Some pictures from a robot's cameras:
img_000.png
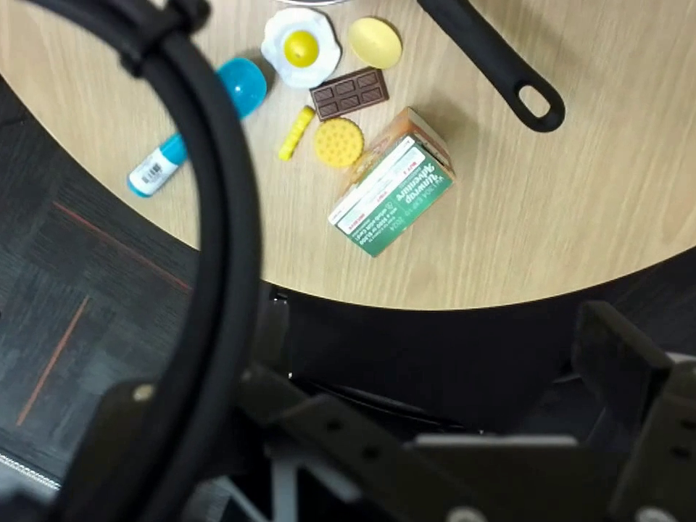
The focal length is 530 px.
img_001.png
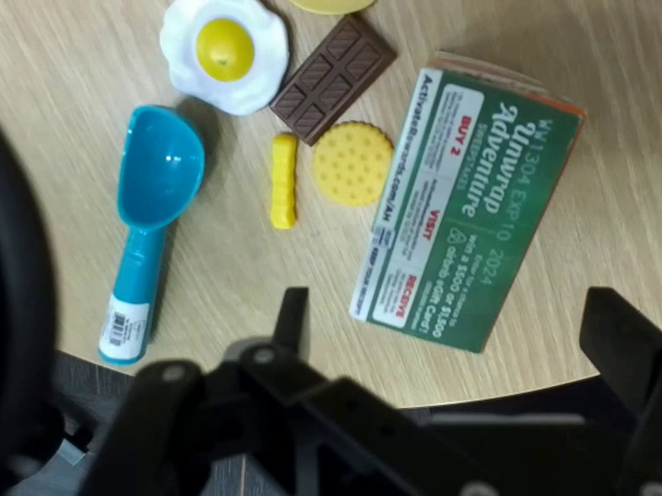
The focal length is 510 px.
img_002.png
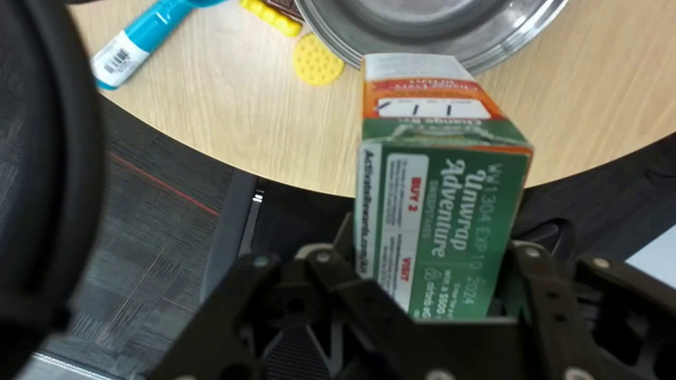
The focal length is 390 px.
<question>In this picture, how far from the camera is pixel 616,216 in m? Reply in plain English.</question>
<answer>Somewhere near 1.344 metres.</answer>
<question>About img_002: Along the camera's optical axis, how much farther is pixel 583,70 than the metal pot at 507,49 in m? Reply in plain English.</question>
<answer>My estimate is 0.055 metres.</answer>
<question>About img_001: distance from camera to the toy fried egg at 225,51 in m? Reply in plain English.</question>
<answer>About 0.262 metres from the camera.</answer>
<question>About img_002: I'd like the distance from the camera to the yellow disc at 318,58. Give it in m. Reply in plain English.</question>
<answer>Roughly 0.354 metres.</answer>
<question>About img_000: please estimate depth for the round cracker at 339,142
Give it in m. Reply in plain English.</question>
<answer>That's 0.504 metres.</answer>
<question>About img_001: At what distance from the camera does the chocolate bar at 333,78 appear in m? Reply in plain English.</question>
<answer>Roughly 0.259 metres from the viewpoint.</answer>
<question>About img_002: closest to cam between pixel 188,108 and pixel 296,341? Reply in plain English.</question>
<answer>That would be pixel 188,108.</answer>
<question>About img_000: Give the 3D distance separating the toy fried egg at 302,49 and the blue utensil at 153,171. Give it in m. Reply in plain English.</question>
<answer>About 0.181 metres, straight-line.</answer>
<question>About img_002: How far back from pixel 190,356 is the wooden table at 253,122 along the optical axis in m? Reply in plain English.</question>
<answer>Roughly 0.298 metres.</answer>
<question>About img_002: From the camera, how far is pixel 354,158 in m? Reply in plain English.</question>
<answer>The depth is 0.408 metres.</answer>
